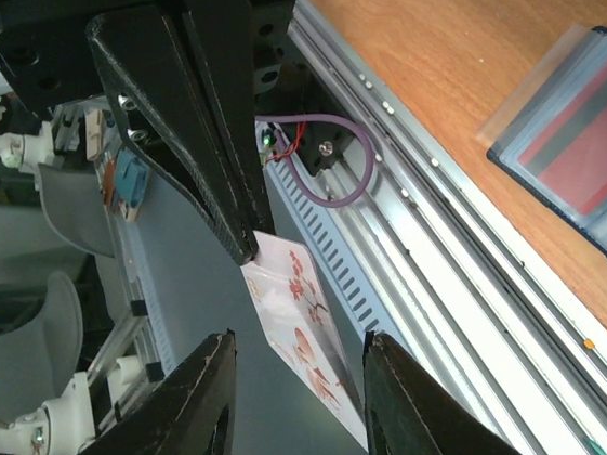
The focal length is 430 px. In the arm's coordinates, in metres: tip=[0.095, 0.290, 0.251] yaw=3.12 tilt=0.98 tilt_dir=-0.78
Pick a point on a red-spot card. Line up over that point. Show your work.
Red-spot card: pixel (281, 276)
Where the gripper would land: (594, 299)
Error right in the picture ≈ -0.022 m
Error up in the picture ≈ 0.017 m
Picture right, in the arm's axes = (cos(yaw), sin(yaw)) = (cos(3.12), sin(3.12)) = (-1.000, 0.022)
Picture up, in the arm's axes = (-sin(yaw), cos(yaw)) = (-0.022, -1.000)
Move = error right · picture right + error up · picture up = -0.022 · (-1.000, 0.022) + 0.017 · (-0.022, -1.000) = (0.022, -0.017) m
New position = tip + move = (0.095, 0.290) + (0.022, -0.017) = (0.117, 0.273) m
Length of the move = √(0.022² + (-0.017)²) = 0.028 m
Lined up to begin with (within 0.02 m)? 0.028 ≥ 0.02, so no
